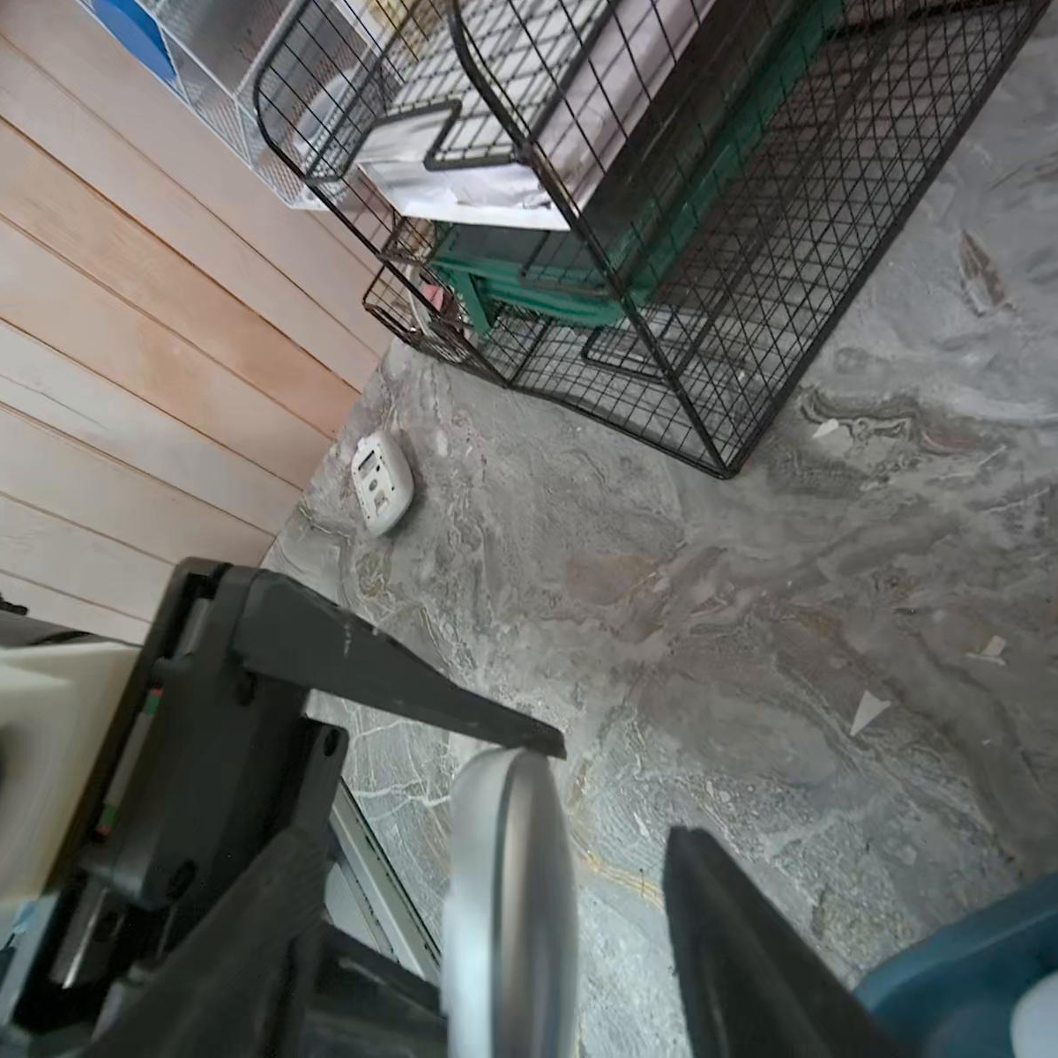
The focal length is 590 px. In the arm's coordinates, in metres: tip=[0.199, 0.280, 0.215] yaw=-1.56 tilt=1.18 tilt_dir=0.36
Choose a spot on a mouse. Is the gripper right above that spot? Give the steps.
Mouse: pixel (510, 897)
Spot straight below the gripper: (519, 861)
Offset right in the image ≈ -0.002 m
Offset up in the image ≈ -0.005 m
Image right, in the arm's axes = (cos(yaw), sin(yaw)) = (cos(-1.56), sin(-1.56)) = (0.011, -1.000)
Image up, in the arm's axes = (-sin(yaw), cos(yaw)) = (1.000, 0.011)
Move = offset right × image right + offset up × image up = -0.002 × (0.011, -1.000) + (-0.005) × (1.000, 0.011) = (-0.005, 0.002) m
New position = tip + move = (0.199, 0.280) + (-0.005, 0.002) = (0.194, 0.282) m
Distance to move = √((-0.005)² + 0.002²) = 0.005 m
Lined up (within 0.02 m)? 0.005 < 0.02, so yes
